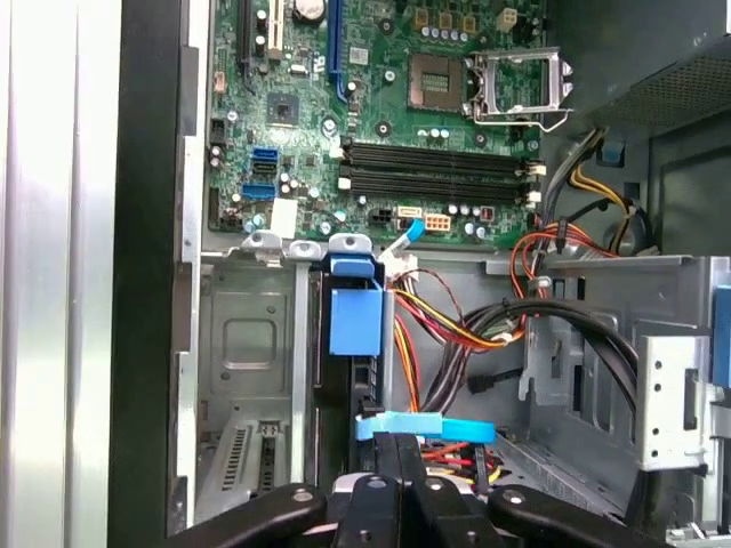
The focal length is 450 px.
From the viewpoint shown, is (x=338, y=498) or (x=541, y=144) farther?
(x=541, y=144)

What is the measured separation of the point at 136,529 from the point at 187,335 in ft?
0.223

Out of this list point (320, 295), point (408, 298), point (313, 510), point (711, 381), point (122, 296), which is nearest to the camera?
point (313, 510)

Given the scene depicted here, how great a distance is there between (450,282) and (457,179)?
0.079 metres

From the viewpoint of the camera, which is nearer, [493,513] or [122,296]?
[493,513]

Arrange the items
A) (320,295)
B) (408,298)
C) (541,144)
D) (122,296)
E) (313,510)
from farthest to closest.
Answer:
(541,144) → (408,298) → (320,295) → (122,296) → (313,510)

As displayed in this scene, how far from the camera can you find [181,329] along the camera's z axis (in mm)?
160

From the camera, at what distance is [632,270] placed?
0.258m

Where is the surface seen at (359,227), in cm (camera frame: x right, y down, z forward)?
(-0.5, -3.8, 33.0)

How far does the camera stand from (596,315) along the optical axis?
283 mm

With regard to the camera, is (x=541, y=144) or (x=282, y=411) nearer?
(x=282, y=411)

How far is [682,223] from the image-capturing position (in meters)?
0.352

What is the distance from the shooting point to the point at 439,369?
354 millimetres

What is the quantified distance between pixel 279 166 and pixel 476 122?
15.3cm

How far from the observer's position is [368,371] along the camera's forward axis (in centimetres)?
19.0

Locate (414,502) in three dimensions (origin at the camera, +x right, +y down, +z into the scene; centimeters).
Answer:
(1.2, 5.4, 10.9)

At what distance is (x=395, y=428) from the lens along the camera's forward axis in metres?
0.180

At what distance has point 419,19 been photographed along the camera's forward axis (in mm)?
337

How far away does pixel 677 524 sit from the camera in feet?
0.725

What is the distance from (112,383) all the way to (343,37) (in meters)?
0.284

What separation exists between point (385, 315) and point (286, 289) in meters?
0.154

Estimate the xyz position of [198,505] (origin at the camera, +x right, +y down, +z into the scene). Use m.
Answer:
(-0.076, 0.102, 0.204)

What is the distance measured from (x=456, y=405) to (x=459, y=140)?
0.208 meters
